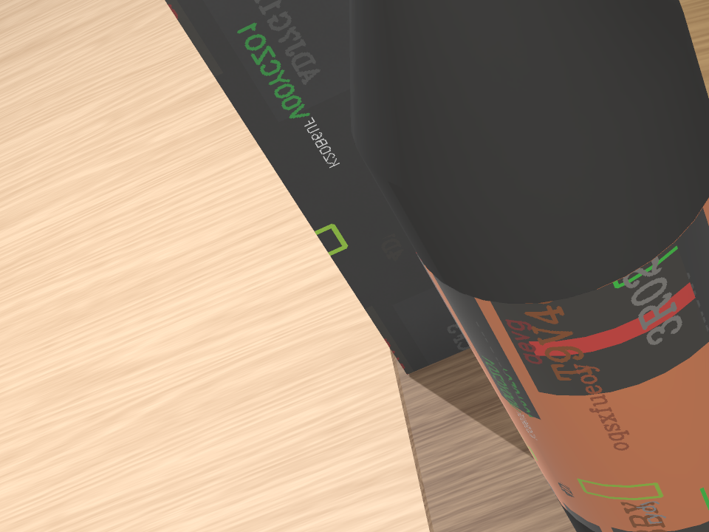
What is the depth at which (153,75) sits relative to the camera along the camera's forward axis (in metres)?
2.083

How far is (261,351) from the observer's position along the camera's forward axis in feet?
5.061

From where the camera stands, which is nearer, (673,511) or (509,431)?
(673,511)

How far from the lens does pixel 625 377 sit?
0.290 meters

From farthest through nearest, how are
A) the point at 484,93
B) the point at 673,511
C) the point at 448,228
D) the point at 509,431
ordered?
the point at 509,431 > the point at 673,511 > the point at 448,228 > the point at 484,93

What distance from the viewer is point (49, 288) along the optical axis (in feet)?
5.944

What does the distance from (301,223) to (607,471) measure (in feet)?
4.467

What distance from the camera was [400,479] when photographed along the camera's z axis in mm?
1326

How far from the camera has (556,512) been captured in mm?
413

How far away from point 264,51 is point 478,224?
13.8 cm

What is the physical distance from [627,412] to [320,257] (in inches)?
51.83

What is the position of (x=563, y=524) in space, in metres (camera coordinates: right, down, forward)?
(0.069, 0.085, 0.409)

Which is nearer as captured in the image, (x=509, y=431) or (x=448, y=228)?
(x=448, y=228)

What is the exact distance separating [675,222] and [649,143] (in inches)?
0.93

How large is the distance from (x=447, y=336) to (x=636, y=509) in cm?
14.6

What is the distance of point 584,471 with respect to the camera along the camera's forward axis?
0.326m

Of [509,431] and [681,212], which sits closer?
[681,212]

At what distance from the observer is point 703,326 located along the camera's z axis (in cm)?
28.8

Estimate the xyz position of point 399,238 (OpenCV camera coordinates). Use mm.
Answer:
(16, -10, 430)

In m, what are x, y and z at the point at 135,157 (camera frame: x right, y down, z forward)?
(-0.342, -0.170, 1.944)

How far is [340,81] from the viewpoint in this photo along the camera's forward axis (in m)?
0.383

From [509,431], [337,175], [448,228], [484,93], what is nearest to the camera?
[484,93]

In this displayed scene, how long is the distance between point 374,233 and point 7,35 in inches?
84.17
